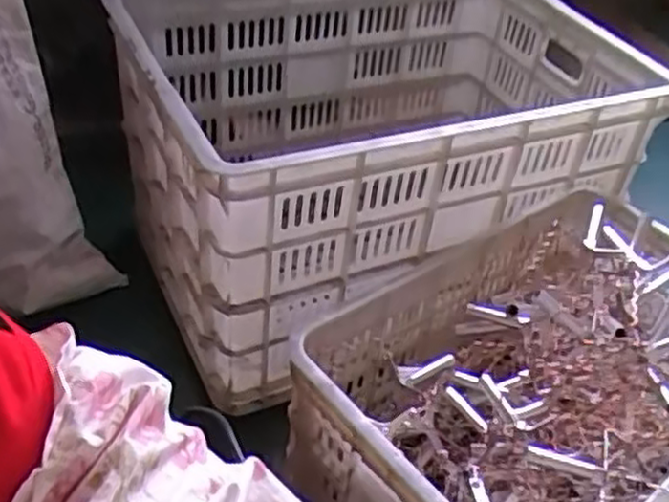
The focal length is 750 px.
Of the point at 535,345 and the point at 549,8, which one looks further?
the point at 549,8

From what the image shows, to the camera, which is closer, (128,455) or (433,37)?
(128,455)

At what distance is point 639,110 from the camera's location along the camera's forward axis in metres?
0.959

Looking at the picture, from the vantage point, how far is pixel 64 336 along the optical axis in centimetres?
36.5

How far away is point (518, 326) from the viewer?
82.6cm

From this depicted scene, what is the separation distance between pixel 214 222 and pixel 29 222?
0.283 meters

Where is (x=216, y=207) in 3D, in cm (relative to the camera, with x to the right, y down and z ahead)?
(-11.9, -4.4, 76.0)

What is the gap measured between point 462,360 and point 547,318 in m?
0.109

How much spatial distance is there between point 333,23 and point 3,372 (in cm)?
90.4

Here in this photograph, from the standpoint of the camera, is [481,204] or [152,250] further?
[152,250]

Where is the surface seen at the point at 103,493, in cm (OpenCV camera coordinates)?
(-9.1, 9.6, 29.9)

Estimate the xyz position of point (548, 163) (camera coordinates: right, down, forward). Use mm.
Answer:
(281, -116, 970)

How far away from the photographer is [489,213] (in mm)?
960

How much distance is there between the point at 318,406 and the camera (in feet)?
2.339

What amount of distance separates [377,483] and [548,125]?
469mm

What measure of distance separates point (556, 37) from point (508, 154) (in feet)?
1.117

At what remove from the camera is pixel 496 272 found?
0.977 m

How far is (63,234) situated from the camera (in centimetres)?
101.0

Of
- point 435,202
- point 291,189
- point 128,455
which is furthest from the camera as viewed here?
point 435,202

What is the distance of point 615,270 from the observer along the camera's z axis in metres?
0.833

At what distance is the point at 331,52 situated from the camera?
1.136m

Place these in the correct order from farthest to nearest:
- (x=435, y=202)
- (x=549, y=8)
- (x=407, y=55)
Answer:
(x=407, y=55)
(x=549, y=8)
(x=435, y=202)
